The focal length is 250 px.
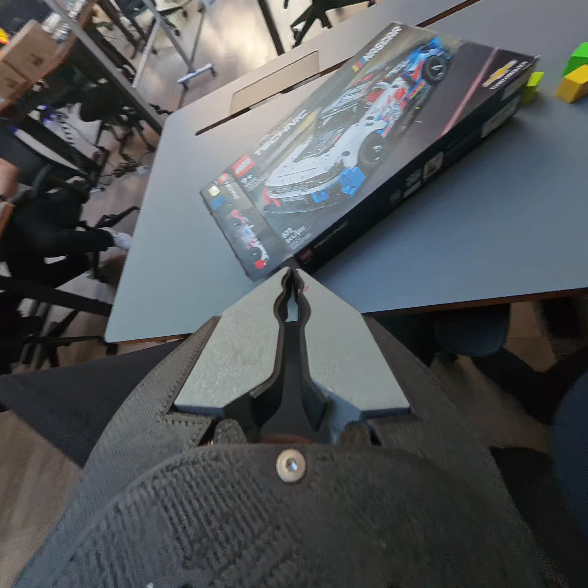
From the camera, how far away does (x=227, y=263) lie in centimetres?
48.9

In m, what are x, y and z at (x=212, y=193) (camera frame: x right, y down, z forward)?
(-0.152, -0.187, 0.460)

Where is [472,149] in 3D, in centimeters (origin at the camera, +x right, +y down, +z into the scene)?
(26.8, -21.7, 37.0)

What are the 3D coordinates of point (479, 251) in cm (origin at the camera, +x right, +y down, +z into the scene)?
(24.1, -5.5, 32.1)

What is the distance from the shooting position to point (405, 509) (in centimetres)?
4.4

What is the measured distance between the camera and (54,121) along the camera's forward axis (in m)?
3.90

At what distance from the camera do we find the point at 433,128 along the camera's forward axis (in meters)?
0.33

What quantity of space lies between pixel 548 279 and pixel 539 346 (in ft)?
2.63

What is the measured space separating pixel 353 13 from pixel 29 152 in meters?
2.43

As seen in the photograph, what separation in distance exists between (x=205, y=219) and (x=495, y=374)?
102.8 cm

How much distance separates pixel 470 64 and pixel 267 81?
51.9cm

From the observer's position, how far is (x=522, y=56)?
30.8cm

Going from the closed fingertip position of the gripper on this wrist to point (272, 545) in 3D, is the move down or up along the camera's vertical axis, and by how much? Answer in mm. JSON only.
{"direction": "down", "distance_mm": 56}

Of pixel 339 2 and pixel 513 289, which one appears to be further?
pixel 339 2

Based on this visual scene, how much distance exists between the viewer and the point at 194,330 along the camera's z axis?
1.518 ft

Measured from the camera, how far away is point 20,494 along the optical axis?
5.135ft

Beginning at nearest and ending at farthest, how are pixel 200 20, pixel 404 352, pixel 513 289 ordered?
pixel 404 352 → pixel 513 289 → pixel 200 20

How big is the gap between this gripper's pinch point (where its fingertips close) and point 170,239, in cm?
53.6

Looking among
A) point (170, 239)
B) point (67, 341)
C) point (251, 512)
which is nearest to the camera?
point (251, 512)

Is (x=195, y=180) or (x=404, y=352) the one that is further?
(x=195, y=180)

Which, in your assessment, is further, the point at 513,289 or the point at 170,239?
the point at 170,239

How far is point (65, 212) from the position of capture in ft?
5.10

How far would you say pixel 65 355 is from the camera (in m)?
1.86

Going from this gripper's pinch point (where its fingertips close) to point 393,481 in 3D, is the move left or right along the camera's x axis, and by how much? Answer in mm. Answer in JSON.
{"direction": "right", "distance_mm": 19}

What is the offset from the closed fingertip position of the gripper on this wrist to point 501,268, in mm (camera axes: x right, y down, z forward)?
(256, -17, 152)

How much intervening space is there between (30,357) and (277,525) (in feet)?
9.76

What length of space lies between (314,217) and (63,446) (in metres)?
0.35
